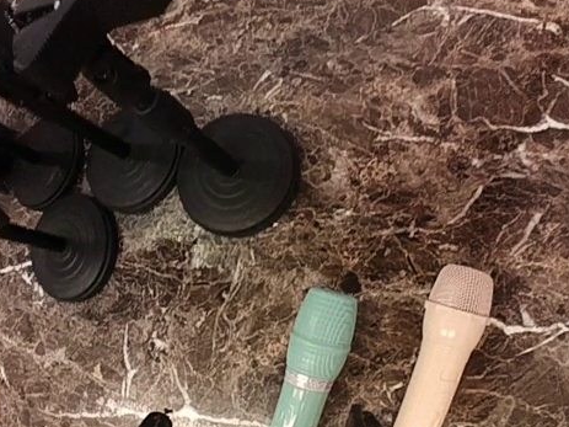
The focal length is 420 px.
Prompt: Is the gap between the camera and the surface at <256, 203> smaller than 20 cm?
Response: Nope

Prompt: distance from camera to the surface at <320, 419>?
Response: Roughly 28.1 cm.

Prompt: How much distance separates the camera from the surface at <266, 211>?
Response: About 33.6 cm.

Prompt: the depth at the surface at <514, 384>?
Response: Depth: 27.2 cm.

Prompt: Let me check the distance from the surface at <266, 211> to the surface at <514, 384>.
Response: Just about 24.1 cm.

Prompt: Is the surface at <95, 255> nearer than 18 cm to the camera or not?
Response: Nope

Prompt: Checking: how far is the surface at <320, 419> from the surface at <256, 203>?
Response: ~17.4 cm

